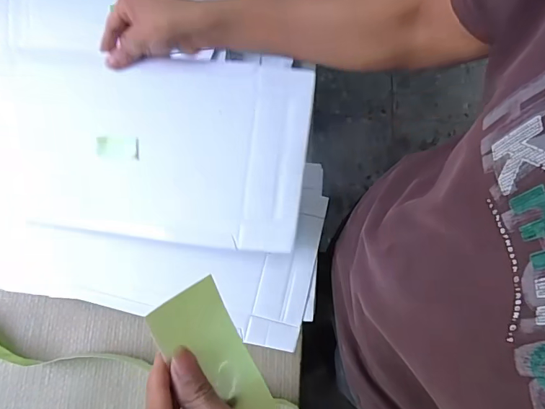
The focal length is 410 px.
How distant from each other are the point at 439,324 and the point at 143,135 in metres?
0.359

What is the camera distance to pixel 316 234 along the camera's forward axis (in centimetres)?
52.5

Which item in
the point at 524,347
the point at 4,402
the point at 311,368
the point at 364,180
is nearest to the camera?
the point at 524,347

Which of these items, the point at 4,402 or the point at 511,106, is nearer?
the point at 511,106

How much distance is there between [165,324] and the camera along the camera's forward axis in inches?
9.52

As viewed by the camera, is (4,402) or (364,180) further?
(364,180)

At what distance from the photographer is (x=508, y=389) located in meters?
0.211

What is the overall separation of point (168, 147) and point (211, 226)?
10.3 centimetres

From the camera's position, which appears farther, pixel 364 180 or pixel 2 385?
pixel 364 180

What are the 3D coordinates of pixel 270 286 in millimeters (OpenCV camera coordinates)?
(-3, 101, 503)

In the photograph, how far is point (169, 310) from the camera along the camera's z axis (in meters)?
0.245

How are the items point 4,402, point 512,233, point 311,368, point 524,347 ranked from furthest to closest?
1. point 311,368
2. point 4,402
3. point 512,233
4. point 524,347

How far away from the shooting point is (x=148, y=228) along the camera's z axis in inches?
18.22

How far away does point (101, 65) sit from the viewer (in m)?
0.468

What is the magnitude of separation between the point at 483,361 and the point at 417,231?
10.7cm

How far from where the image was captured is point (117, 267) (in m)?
0.486

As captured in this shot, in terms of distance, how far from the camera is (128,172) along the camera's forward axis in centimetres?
46.5

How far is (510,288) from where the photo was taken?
0.734 ft

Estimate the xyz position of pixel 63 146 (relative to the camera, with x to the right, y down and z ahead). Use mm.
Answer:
(-247, -69, 475)

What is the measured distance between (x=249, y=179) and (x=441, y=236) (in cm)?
24.5

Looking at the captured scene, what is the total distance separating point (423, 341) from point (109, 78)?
1.368 ft

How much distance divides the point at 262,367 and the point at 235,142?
35.1cm

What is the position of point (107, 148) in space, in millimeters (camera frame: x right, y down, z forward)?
(-191, -64, 468)
